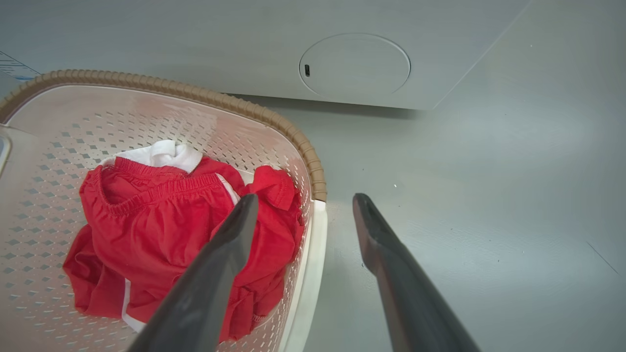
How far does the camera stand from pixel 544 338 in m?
0.247

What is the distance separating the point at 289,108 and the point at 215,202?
5.99 inches

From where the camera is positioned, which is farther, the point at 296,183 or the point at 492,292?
the point at 492,292

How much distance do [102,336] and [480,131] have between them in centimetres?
44.8

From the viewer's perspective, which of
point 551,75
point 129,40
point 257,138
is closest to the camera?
point 257,138

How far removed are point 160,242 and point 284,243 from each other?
115 millimetres

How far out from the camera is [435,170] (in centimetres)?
28.7

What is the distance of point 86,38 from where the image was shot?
244 millimetres

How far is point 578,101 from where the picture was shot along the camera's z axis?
293 mm

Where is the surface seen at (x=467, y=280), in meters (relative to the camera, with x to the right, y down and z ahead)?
(0.171, 0.095, 0.262)

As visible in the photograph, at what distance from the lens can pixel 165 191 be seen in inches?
9.03

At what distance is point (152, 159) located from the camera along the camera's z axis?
0.825 ft

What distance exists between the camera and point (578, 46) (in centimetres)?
30.6

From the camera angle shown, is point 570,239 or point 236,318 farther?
point 570,239

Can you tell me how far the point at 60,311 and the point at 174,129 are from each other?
0.646 feet

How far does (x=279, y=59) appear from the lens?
0.232 m

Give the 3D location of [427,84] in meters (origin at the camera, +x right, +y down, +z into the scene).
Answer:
(0.111, -0.108, 0.232)

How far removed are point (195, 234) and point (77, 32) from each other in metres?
0.251

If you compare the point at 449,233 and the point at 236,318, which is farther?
the point at 449,233

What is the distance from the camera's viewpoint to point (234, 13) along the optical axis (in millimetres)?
187

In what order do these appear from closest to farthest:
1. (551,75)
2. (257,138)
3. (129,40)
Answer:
(257,138) < (129,40) < (551,75)

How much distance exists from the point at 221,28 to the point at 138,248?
0.213m

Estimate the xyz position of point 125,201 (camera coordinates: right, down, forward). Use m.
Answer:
(-0.188, 0.006, 0.237)
